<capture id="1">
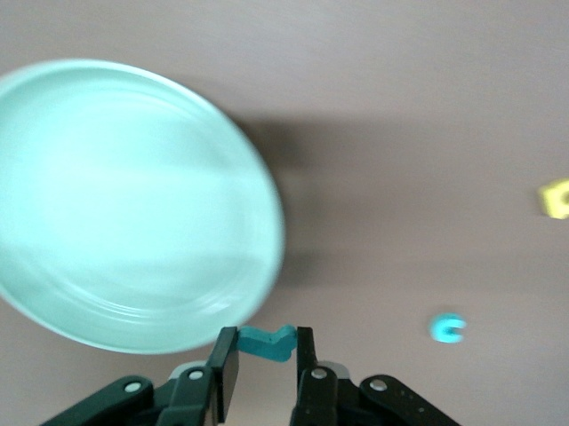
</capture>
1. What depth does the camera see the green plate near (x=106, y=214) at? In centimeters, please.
around 23 centimetres
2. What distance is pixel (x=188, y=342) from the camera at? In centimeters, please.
around 25 centimetres
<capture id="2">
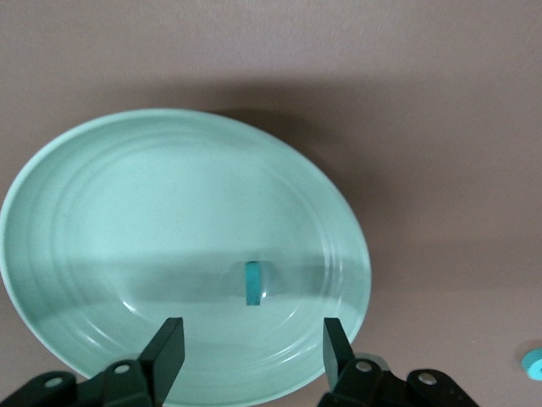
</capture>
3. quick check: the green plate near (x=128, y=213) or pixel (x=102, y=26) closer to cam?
pixel (x=102, y=26)
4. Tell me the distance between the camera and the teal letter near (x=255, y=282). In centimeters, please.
around 19 centimetres
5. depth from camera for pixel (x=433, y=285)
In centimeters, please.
around 21 centimetres
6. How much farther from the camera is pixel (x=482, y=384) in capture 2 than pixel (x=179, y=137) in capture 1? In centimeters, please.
4 centimetres
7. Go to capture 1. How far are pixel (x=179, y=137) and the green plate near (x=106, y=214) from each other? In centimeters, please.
around 8 centimetres
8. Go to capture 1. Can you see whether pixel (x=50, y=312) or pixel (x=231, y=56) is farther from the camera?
pixel (x=50, y=312)
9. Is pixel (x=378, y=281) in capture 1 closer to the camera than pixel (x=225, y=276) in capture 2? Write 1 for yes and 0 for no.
0
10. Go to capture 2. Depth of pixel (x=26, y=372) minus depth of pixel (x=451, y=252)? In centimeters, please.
around 5 centimetres
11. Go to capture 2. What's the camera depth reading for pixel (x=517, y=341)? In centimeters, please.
around 23 centimetres
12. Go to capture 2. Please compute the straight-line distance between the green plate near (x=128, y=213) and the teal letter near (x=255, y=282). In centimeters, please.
around 8 centimetres
